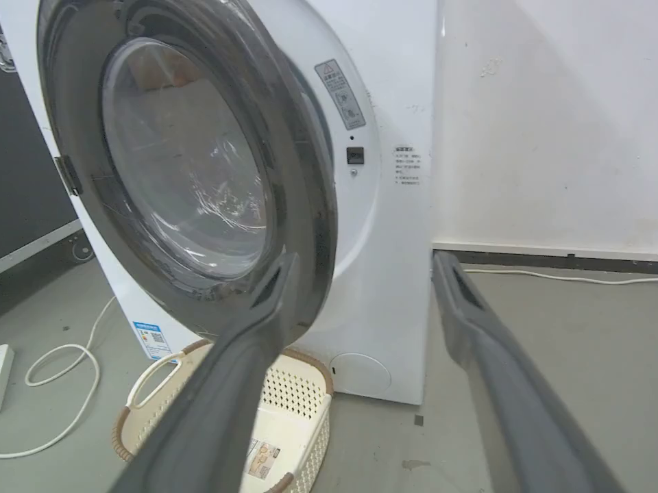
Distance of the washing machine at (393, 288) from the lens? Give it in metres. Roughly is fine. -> Around 0.49 m.
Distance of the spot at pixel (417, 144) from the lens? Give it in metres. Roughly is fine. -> Around 0.38 m.
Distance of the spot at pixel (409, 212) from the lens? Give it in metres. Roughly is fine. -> Around 0.42 m.
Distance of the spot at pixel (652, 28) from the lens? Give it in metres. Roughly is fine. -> Around 0.63 m.
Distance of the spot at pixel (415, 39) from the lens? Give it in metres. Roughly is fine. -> Around 0.33 m.
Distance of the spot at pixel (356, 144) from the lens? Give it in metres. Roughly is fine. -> Around 0.42 m.
